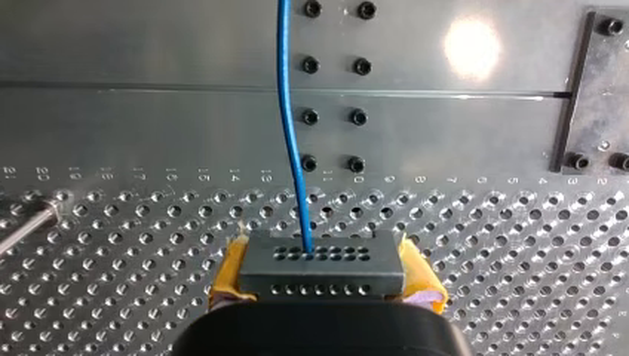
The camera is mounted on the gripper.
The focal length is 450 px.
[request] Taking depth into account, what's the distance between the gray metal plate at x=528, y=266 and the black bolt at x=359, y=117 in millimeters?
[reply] 164 mm
